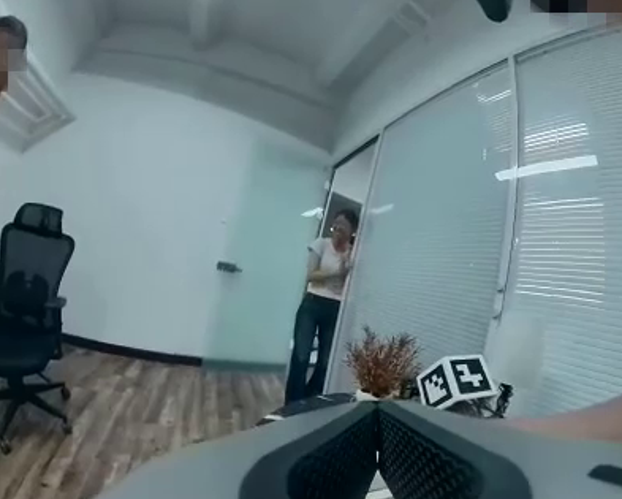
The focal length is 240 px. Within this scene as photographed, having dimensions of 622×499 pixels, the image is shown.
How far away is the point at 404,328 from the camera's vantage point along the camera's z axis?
3.486 ft

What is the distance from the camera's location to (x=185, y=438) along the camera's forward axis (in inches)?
45.01

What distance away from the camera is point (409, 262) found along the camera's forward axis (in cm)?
116.2

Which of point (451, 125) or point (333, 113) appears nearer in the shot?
point (451, 125)

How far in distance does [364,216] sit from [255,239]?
1.17 metres

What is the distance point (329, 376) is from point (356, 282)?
73.4cm

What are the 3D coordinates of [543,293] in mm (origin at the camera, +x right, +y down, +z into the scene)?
(718, 117, 514)

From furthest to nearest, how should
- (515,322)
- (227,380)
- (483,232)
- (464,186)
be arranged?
(227,380) → (464,186) → (483,232) → (515,322)

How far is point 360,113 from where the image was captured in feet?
8.00

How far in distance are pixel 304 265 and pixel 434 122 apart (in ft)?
5.86

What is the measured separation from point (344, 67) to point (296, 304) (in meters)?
2.69

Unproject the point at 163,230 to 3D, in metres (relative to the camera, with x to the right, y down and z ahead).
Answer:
(-1.357, -0.200, 2.177)

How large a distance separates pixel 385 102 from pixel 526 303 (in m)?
2.07

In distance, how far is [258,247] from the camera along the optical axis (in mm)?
2431

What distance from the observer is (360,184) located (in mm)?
2263

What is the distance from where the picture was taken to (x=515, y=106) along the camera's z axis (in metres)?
0.75

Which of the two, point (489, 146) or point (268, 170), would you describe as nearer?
point (489, 146)

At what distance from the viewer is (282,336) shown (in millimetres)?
2429

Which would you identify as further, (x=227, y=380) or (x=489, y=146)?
(x=227, y=380)

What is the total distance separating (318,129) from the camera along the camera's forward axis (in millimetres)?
2745

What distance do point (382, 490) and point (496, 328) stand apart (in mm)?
665

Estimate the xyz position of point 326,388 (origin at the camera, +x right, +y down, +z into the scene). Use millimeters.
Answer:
(78, 1030, 1606)

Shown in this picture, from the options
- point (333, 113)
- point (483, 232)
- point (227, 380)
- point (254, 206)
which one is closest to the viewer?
point (483, 232)
